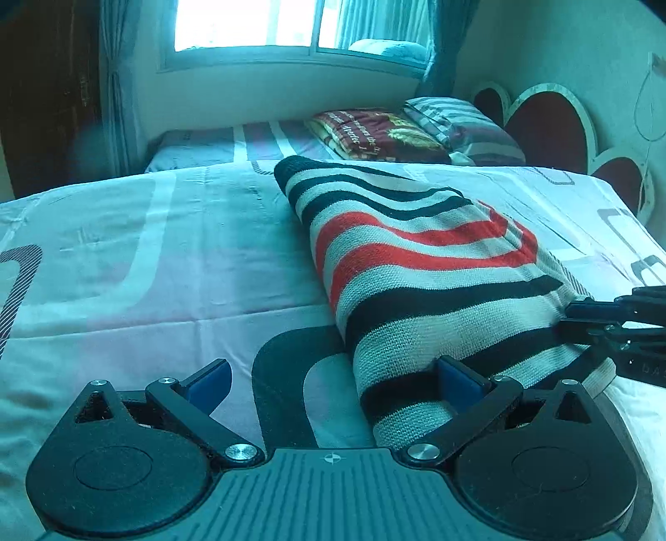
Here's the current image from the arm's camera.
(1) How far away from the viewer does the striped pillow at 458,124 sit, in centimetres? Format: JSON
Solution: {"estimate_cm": 123.7}
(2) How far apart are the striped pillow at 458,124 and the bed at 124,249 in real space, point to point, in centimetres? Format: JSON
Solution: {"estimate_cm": 148.1}
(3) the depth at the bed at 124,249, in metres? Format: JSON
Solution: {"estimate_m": 0.224}
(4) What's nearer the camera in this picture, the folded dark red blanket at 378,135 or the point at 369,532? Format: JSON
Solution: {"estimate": "point at 369,532"}
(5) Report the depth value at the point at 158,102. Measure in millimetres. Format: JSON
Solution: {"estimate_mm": 1238}
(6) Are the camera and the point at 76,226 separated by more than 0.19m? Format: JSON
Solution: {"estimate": true}
